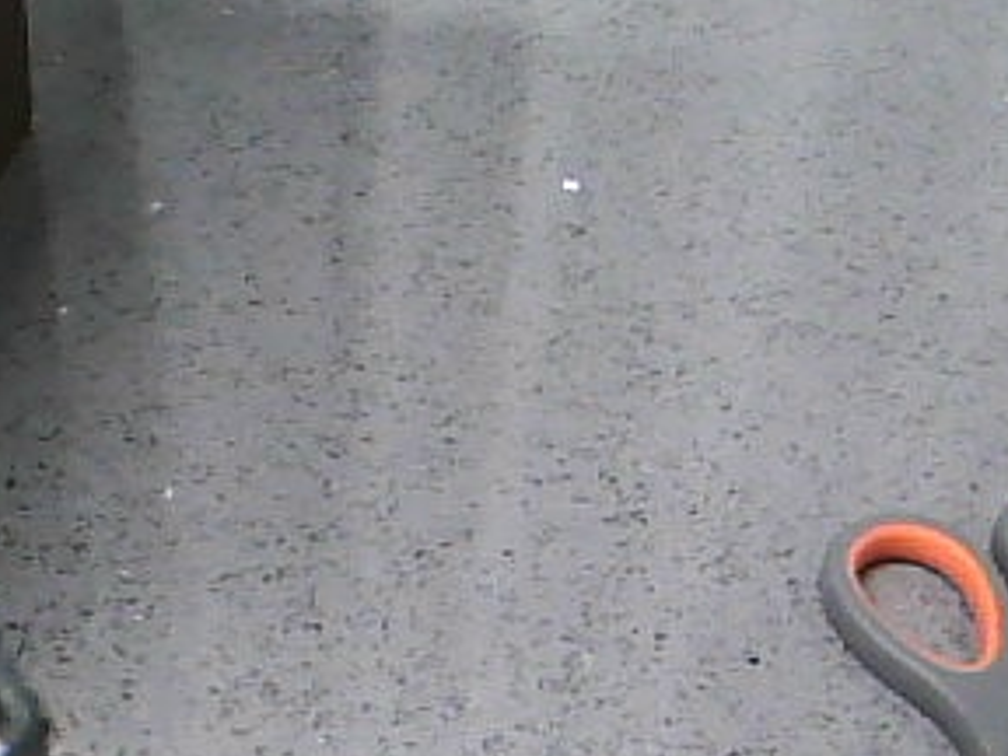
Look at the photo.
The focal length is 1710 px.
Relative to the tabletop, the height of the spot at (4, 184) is 0.000 meters.
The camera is 0.277 meters above the tabletop.
